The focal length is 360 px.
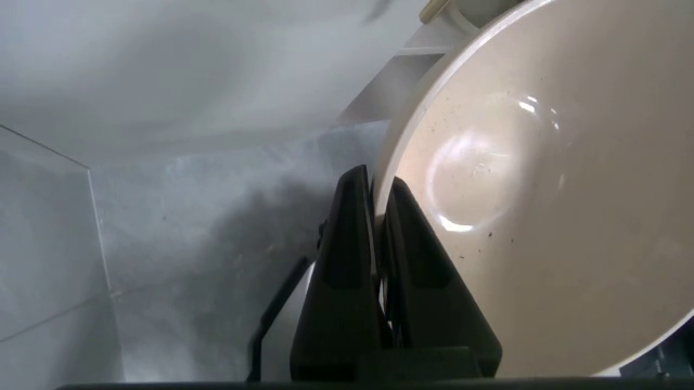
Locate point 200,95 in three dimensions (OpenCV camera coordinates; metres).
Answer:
(-0.138, -0.101, 0.337)

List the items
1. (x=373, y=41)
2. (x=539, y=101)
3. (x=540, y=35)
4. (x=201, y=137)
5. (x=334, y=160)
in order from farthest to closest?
(x=334, y=160) > (x=201, y=137) > (x=373, y=41) > (x=539, y=101) > (x=540, y=35)

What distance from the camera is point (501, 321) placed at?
0.175 m

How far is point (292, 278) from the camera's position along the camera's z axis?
22.20 inches

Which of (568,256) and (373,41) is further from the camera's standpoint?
(373,41)

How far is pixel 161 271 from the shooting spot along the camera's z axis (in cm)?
68.5

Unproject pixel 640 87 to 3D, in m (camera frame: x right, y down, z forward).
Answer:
(0.137, -0.053, 0.160)

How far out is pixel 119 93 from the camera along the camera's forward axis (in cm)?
29.5

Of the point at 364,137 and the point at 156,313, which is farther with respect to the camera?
the point at 364,137

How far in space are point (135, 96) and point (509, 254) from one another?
1.053 feet

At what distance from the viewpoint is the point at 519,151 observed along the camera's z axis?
0.186 meters

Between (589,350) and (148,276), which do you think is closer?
(589,350)

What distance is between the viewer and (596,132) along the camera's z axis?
17.8cm

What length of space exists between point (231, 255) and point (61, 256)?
0.922ft

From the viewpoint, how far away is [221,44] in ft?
0.852

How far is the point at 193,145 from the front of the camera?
1.665 ft

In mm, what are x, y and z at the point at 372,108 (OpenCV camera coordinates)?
(58, -188, 716)

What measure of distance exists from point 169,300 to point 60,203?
0.261 meters

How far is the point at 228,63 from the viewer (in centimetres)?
28.9

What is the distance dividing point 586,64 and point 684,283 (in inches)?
4.18

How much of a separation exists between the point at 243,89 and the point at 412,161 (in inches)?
9.67

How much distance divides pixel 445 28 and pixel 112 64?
377mm

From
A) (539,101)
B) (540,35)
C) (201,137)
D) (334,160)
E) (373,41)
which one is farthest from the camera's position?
(334,160)
